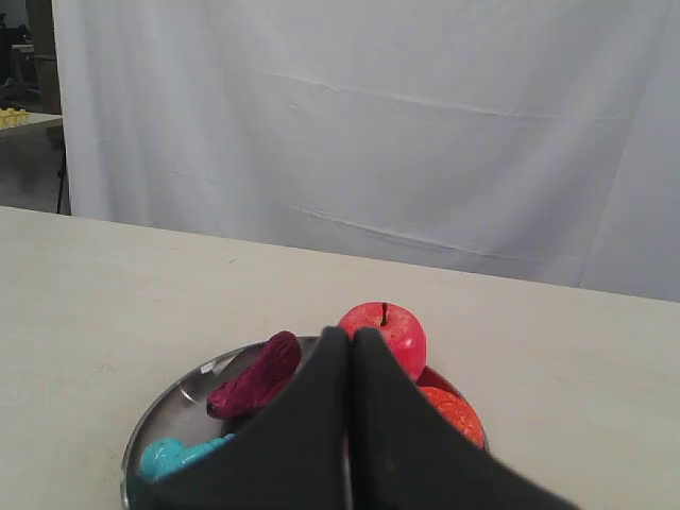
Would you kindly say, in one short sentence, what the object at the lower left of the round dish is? It is a turquoise object with a rounded, knobbly end, like a toy bone.
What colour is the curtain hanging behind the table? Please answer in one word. White
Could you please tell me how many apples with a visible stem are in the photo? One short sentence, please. There is one apple with a visible stem.
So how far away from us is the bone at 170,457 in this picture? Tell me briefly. 356 millimeters, roughly.
